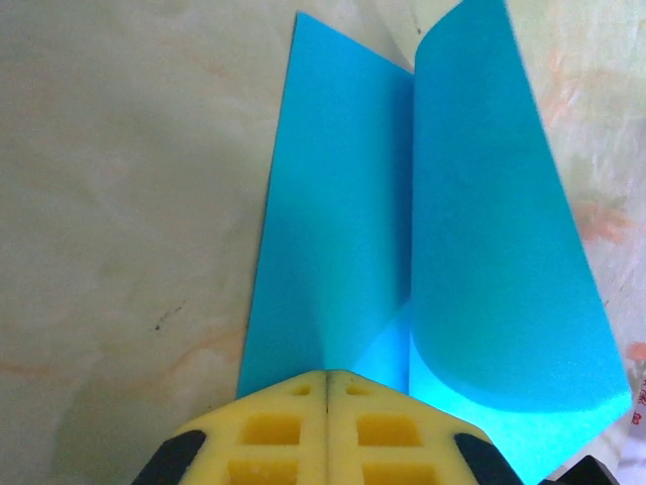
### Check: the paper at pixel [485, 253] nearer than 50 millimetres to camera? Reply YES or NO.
NO

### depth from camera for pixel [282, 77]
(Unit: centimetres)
7.0 centimetres

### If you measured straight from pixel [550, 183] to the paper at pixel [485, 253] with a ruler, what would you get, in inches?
0.7 inches

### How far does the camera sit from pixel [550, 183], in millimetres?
72 millimetres

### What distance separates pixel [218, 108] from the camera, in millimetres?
64 millimetres

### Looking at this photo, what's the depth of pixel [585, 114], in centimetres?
17.2 centimetres

